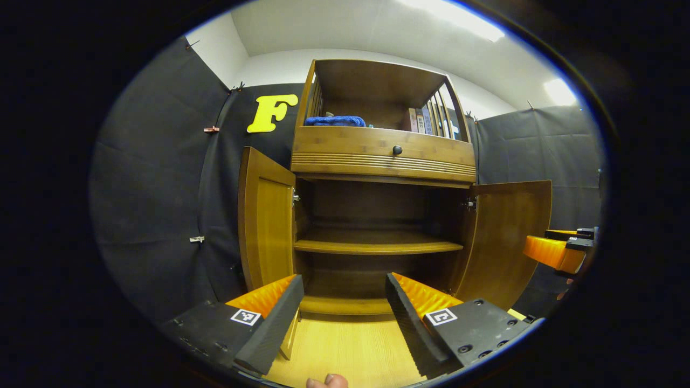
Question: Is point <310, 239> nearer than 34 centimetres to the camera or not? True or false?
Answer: False.

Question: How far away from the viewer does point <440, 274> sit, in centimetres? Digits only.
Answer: 54.9

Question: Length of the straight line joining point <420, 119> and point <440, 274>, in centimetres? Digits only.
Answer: 77.9

